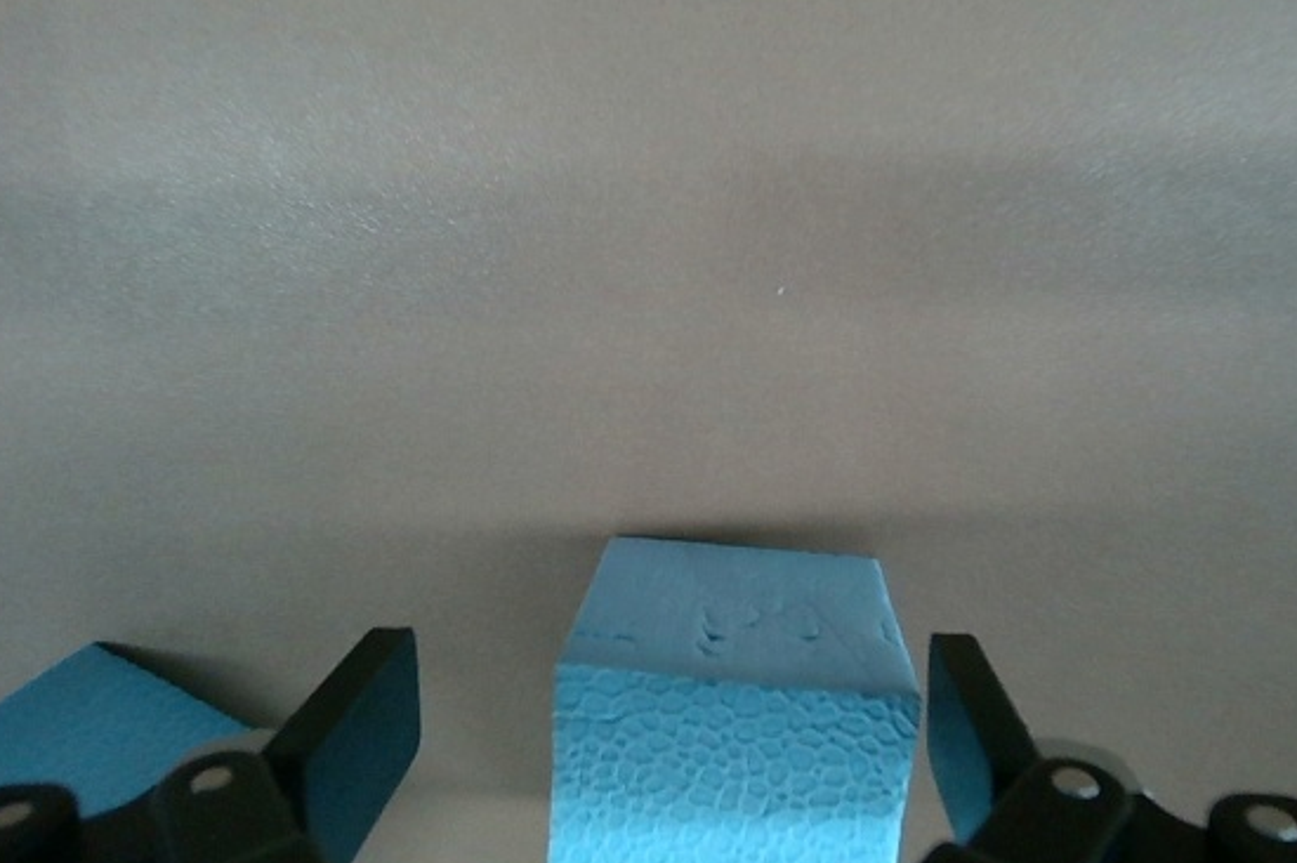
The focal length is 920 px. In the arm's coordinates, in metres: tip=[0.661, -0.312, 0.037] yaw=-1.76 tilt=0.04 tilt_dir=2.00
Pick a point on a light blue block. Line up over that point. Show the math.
Light blue block: at (734, 746)
Spot straight below the gripper: (671, 687)
Gap right in the picture: about 0.012 m
Gap up in the picture: about 0.000 m
Picture right, in the arm's axes = (cos(yaw), sin(yaw)) = (cos(-1.76), sin(-1.76)) = (-0.188, -0.982)
Picture up, in the arm's axes = (-sin(yaw), cos(yaw)) = (0.982, -0.188)
Move = gap right * picture right + gap up * picture up = 0.012 * (-0.188, -0.982) + 0.000 * (0.982, -0.188) = (-0.002, -0.012) m
New position = tip + move = (0.661, -0.312) + (-0.002, -0.012) = (0.659, -0.324) m
Length of the move = sqrt((-0.002)^2 + (-0.012)^2) = 0.012 m
Lined up before moving (within 0.02 m)? 0.012 < 0.02, so yes
